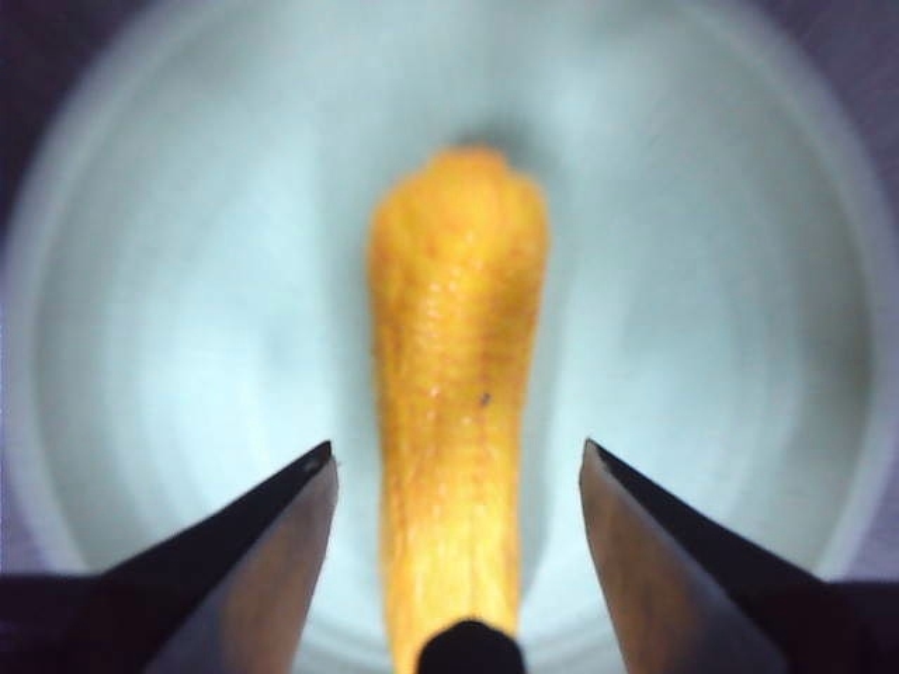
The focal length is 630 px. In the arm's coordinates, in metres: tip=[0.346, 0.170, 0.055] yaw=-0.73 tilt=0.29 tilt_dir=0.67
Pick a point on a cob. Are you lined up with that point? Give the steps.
Cob: at (457, 421)
Going straight down, the gripper lands at: (458, 450)
Gap right in the image ~ 0.000 m
Gap up in the image ~ 0.006 m
Image right, in the arm's axes = (cos(yaw), sin(yaw)) = (cos(-0.73), sin(-0.73)) = (0.745, -0.667)
Image up, in the arm's axes = (-sin(yaw), cos(yaw)) = (0.667, 0.745)
Move = gap right * image right + gap up * image up = 0.000 * (0.745, -0.667) + 0.006 * (0.667, 0.745) = (0.004, 0.004) m
Target = tip + move = (0.346, 0.170) + (0.004, 0.004) = (0.350, 0.174) m
Distance to move = sqrt(0.004**2 + 0.004**2) = 0.006 m
Lined up (within 0.02 m)? 0.006 < 0.02, so yes
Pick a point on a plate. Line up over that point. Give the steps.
Plate: at (167, 311)
Going straight down, the gripper lands at: (458, 450)
Gap right in the image ~ -0.073 m
Gap up in the image ~ 0.027 m
Image right, in the arm's axes = (cos(yaw), sin(yaw)) = (cos(-0.73), sin(-0.73)) = (0.745, -0.667)
Image up, in the arm's axes = (-sin(yaw), cos(yaw)) = (0.667, 0.745)
Move = gap right * image right + gap up * image up = -0.073 * (0.745, -0.667) + 0.027 * (0.667, 0.745) = (-0.036, 0.069) m
Target = tip + move = (0.346, 0.170) + (-0.036, 0.069) = (0.310, 0.239) m
Distance to move = sqrt((-0.036)**2 + 0.069**2) = 0.078 m
Lined up before the move (within 0.02 m)? 0.078 >= 0.02, so no
